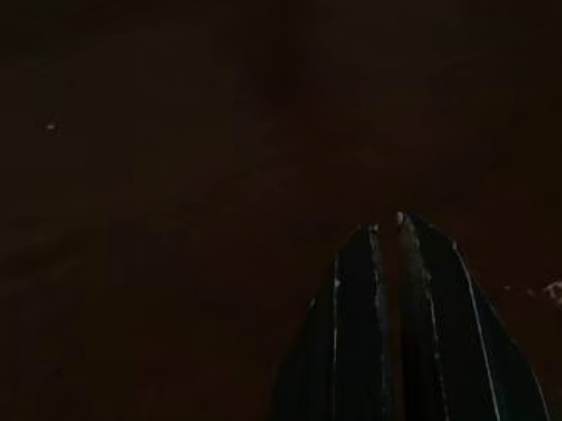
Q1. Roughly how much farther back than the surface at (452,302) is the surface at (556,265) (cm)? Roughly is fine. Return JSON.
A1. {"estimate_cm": 15}

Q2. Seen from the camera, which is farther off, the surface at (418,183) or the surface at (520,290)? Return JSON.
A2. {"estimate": "surface at (418,183)"}

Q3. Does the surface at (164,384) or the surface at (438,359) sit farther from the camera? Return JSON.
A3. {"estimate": "surface at (164,384)"}

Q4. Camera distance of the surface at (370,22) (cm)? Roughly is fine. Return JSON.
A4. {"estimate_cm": 37}

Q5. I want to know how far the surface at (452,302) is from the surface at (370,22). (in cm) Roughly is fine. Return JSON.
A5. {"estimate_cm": 31}

